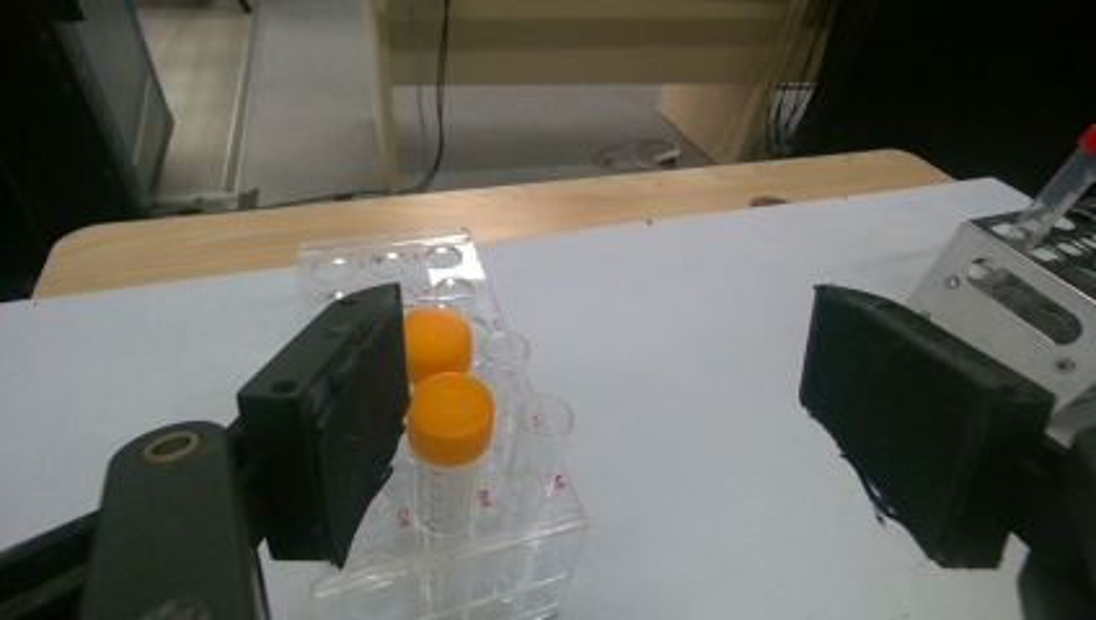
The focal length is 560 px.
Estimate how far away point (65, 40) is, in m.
1.003
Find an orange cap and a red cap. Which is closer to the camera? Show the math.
Orange cap: at (451, 414), depth ≈ 13.0 cm
Red cap: at (1086, 140), depth ≈ 30.4 cm
Depths: 13.0 < 30.4
Closer to the camera: orange cap
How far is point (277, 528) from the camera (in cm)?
7.0
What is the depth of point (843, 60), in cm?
129.9
